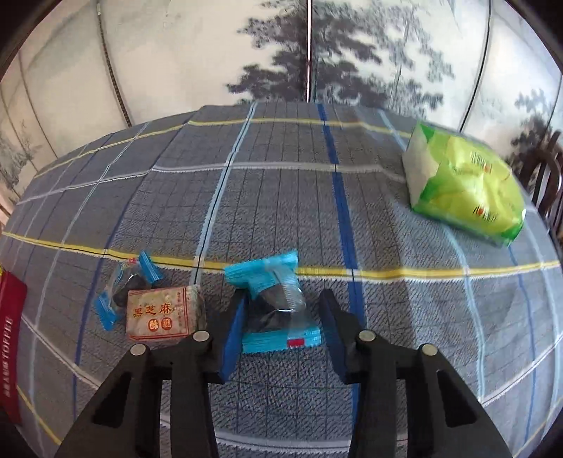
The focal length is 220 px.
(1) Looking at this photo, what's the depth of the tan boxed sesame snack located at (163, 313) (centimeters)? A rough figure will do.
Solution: 10 cm
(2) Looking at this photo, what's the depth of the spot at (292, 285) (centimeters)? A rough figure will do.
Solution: 11 cm
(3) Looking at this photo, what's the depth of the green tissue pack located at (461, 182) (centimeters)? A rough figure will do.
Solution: 12 cm
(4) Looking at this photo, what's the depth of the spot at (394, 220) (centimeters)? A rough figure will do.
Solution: 16 cm
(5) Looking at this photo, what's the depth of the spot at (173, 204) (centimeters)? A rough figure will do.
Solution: 18 cm
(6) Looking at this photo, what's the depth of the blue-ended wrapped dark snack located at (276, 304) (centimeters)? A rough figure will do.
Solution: 11 cm
